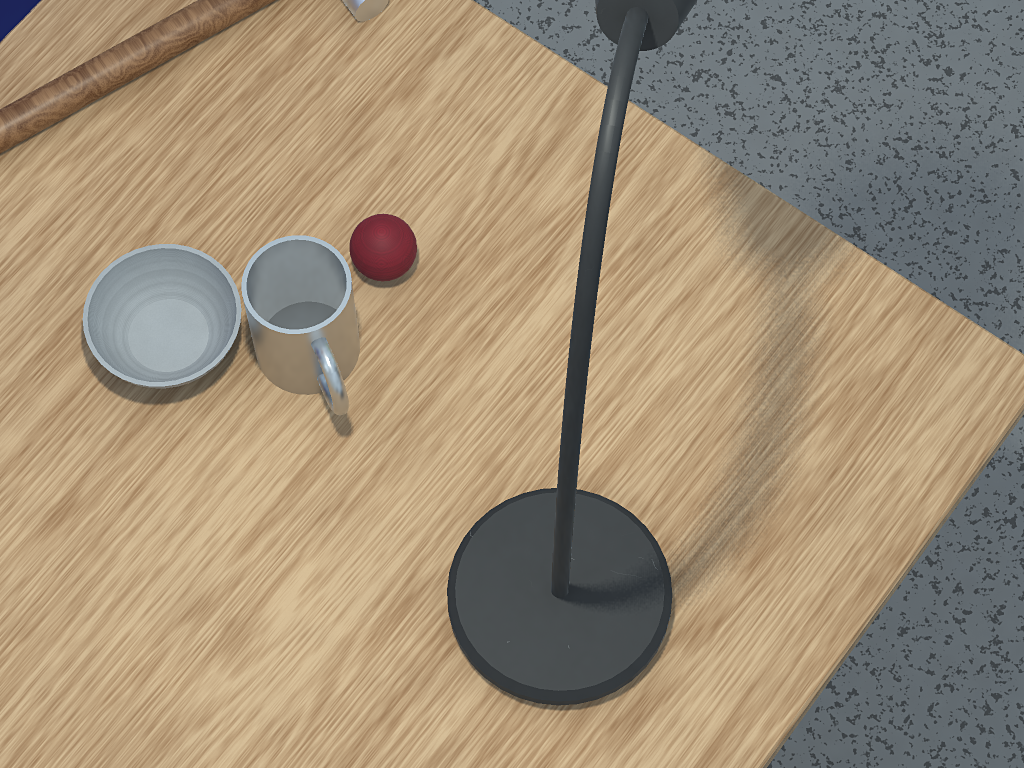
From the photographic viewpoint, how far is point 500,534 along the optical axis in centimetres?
146.3

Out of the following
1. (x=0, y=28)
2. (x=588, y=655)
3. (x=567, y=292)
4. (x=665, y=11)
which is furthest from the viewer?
(x=0, y=28)

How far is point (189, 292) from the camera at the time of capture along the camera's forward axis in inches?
60.64

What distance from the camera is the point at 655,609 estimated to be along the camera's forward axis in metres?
1.444

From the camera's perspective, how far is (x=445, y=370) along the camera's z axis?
1527 mm

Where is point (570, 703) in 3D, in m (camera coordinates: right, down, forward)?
(0.034, 0.188, 1.431)

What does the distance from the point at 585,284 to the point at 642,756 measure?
0.383 m

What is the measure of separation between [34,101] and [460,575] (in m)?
0.426

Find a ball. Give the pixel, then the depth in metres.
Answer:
(383, 247), 1.517 metres

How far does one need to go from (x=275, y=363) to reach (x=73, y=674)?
0.730ft

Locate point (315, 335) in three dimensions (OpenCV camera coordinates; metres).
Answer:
(-0.117, -0.029, 1.446)

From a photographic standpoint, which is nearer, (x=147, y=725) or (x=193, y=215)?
(x=147, y=725)

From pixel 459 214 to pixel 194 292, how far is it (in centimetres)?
17.8

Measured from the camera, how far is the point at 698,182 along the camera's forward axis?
1.582 metres

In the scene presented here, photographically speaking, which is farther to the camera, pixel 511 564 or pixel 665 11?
pixel 511 564

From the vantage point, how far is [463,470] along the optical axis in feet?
4.919

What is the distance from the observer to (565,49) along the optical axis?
236.1 cm

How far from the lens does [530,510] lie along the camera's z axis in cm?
146.9
